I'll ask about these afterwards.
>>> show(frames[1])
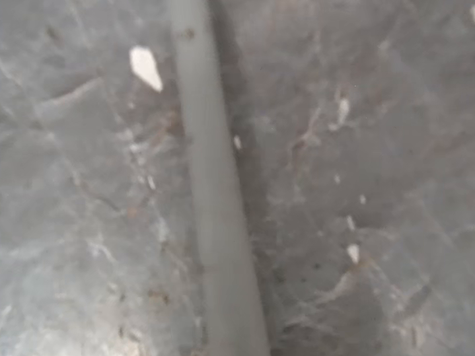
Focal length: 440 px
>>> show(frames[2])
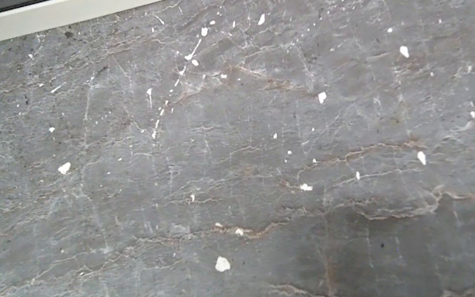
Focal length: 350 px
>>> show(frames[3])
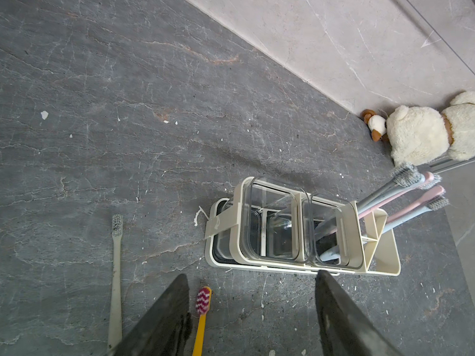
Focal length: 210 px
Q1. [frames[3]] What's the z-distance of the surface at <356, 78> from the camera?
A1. Estimated at 51.8 cm.

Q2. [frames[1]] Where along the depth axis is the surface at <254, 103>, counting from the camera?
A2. Its depth is about 7.8 cm.

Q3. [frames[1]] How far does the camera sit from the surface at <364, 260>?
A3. Close to 8.0 cm.

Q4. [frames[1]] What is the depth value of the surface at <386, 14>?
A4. Close to 7.4 cm.

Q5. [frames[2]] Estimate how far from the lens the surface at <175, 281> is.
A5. Depth: 18.1 cm.

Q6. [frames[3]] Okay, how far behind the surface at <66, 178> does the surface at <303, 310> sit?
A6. It's 6.8 cm farther away.

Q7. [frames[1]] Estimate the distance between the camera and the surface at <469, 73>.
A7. Close to 7.4 cm.

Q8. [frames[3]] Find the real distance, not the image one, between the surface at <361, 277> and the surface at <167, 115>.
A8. Around 42.3 cm, point to point.

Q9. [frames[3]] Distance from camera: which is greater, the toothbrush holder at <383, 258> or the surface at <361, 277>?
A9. Probably the surface at <361, 277>.

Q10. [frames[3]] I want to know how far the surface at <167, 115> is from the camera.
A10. That's 32.0 cm.

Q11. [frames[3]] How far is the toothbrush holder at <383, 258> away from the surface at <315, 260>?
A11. The distance is about 13.5 cm.

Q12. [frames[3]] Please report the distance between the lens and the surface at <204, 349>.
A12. Around 24.7 cm.

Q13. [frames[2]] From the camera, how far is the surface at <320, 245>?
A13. 16.5 cm, roughly.

